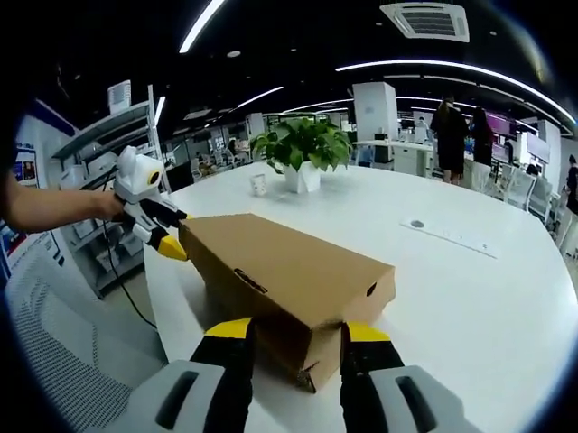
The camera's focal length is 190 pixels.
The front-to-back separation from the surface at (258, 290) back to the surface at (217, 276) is 1.8 inches.
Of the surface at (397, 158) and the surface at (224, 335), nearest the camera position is the surface at (224, 335).
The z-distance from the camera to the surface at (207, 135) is 222.0 inches.
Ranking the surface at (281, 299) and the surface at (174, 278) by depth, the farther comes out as the surface at (174, 278).
